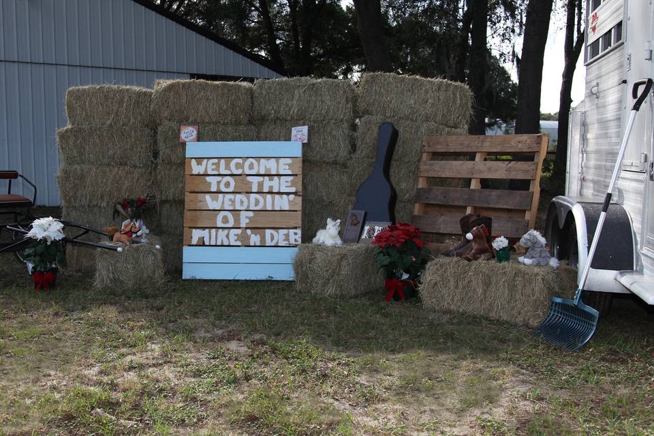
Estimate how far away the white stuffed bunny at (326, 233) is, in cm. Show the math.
Edge pixels: (312, 242), (342, 242)
True size ~ 29.7 cm
Size in the image = 342 - 312 = 30 px
Focal length ~ 620 px
Depth = focal length * true size / size in the image = 620 * 29.7 / 30 = 613.8 cm
